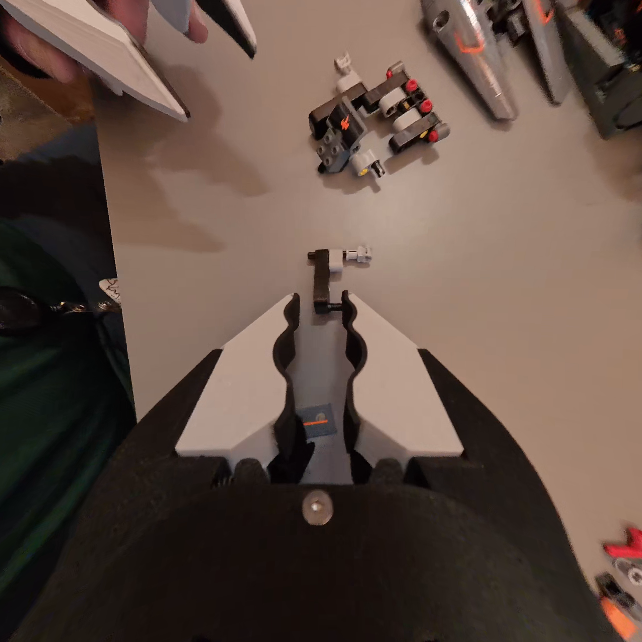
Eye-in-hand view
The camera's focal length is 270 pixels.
Quick check: how far is the light grey connector at (336, 260) from the grey table at (451, 313), in cm? Tell me briefly.
Answer:
roughly 7.6 cm
Which is at a greater distance from the camera, the light grey connector at (336, 260) or the spot at (264, 15)? Tell me briefly.
Answer:
The spot at (264, 15), I'd say.
In terms of depth, which comes first from the camera: the spot at (111, 434) or the grey table at (451, 313)? Answer in a sentence.
Answer:
Pretty sure it's the grey table at (451, 313).
Please report the distance between the lens and the spot at (439, 272). (in cm) Answer in a sentence.
Answer:
The camera is 16.3 cm from the spot at (439, 272).
I need to know which is nearer the camera, the spot at (49, 167) or the spot at (423, 112). Answer in a sentence.
Answer:
It's the spot at (423, 112).
